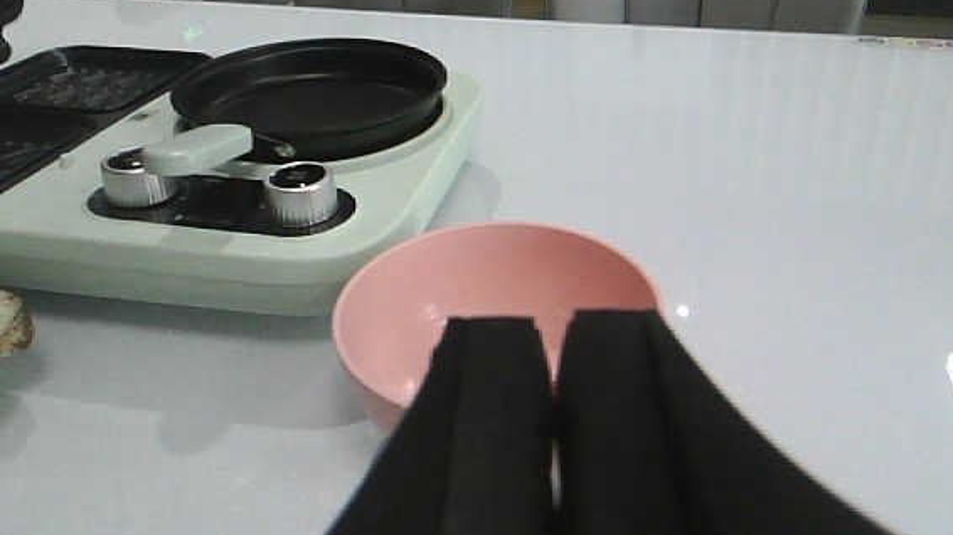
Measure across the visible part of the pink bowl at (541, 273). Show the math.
Physical size ≈ 13.0 cm
Edge pixels: (341, 356), (623, 255)
Apparent size = √((623 − 341)² + (356 − 255)²) = 300 px
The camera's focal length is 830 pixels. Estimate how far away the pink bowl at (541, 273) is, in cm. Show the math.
Depth = focal length × physical size ÷ apparent size = 830 × 13.0 ÷ 300 = 36.0 cm
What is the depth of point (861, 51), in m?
0.811
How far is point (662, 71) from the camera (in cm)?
76.3
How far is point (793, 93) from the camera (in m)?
0.712
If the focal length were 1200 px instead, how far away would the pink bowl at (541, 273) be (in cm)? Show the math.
Depth = focal length × physical size ÷ apparent size = 1200 × 13.0 ÷ 300 = 52.0 cm
